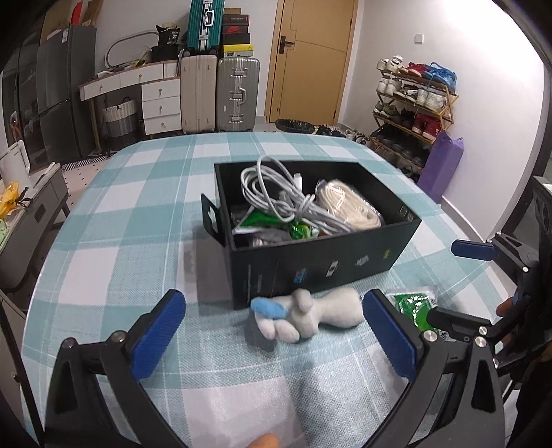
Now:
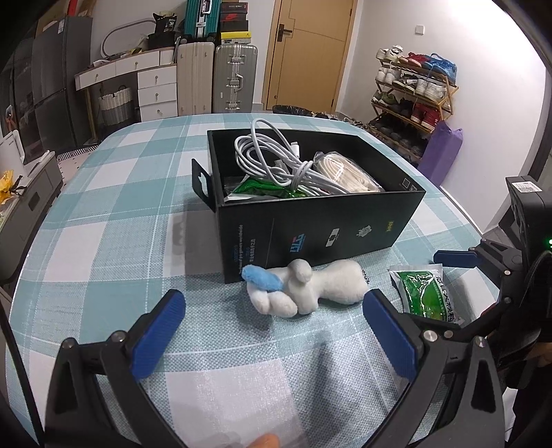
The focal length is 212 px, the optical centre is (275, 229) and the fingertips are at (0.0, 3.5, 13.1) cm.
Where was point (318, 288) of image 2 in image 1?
[319, 314]
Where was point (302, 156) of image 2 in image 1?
[304, 187]
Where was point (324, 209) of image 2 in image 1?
[324, 246]
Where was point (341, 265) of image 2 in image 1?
[339, 293]
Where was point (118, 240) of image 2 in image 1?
[131, 265]
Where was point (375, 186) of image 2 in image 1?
[374, 215]
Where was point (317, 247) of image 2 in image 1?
[318, 276]
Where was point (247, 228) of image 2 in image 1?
[255, 266]
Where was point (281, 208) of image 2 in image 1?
[285, 250]
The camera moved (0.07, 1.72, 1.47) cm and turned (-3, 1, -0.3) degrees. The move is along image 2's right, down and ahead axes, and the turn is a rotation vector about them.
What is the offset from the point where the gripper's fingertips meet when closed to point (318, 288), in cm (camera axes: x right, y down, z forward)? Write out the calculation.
Same point in image 1: (319, 314)
Lens distortion: too large to triangulate
Depth ≈ 13.9 cm
Right of the camera ≈ 3.0 cm
Down from the camera ≈ 4.0 cm
Offset = (right, down, depth) - fingertips = (3.0, 4.0, 13.9) - (0.0, 3.5, 13.1) = (3.0, 0.5, 0.8) cm
Would the fingertips close on that exact spot? maybe
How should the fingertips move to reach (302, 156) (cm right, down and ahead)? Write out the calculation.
Same point in image 1: (304, 187)
Lens distortion: too large to triangulate
Depth ≈ 22.9 cm
Right of the camera ≈ 3.1 cm
Down from the camera ≈ -8.3 cm
Offset = (right, down, depth) - fingertips = (3.1, -8.3, 22.9) - (0.0, 3.5, 13.1) = (3.1, -11.8, 9.8) cm
Would the fingertips close on that exact spot? no
